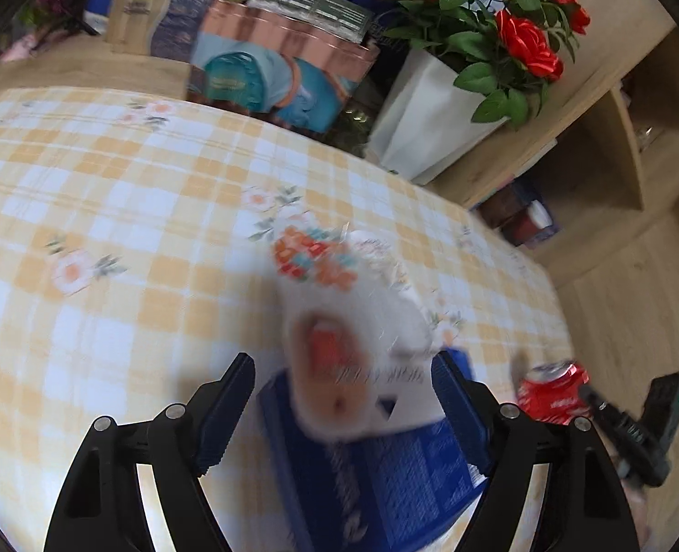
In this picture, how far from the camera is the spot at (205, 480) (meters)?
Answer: It's about 0.107 m away.
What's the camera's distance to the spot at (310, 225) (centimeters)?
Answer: 23.2 cm or so.
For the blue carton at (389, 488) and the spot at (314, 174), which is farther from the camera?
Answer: That's the spot at (314, 174).
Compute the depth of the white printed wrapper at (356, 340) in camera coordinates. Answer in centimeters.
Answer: Its depth is about 15.1 cm.
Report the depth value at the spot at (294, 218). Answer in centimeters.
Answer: That's 22.6 cm.
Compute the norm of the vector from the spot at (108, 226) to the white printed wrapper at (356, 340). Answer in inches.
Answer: Best guess: 7.1 in.
